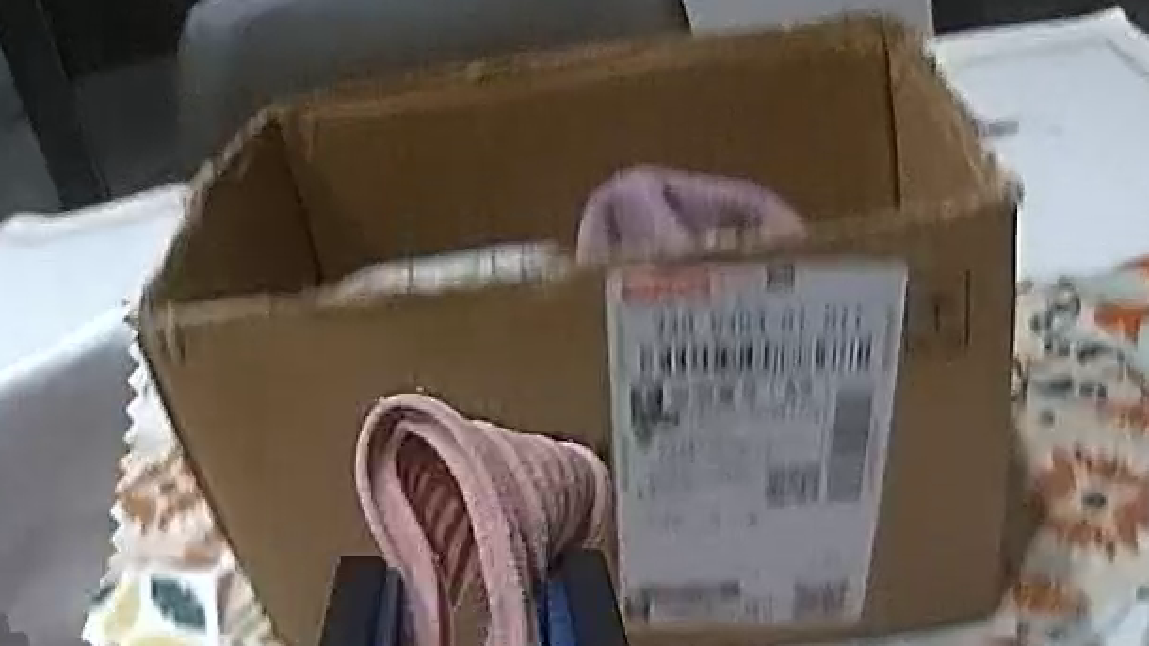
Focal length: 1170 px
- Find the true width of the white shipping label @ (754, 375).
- That'd be about 7.3 cm.
